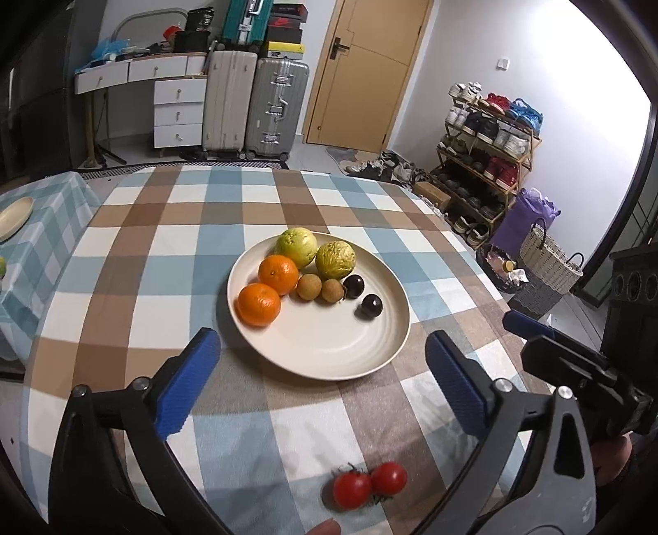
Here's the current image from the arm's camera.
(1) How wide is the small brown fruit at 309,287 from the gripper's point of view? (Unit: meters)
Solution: 0.030 meters.
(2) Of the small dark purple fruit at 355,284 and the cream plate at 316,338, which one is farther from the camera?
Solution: The small dark purple fruit.
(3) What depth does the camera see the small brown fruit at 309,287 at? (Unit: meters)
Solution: 0.303 meters.
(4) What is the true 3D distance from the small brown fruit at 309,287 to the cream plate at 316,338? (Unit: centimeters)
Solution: 6.3 centimeters.
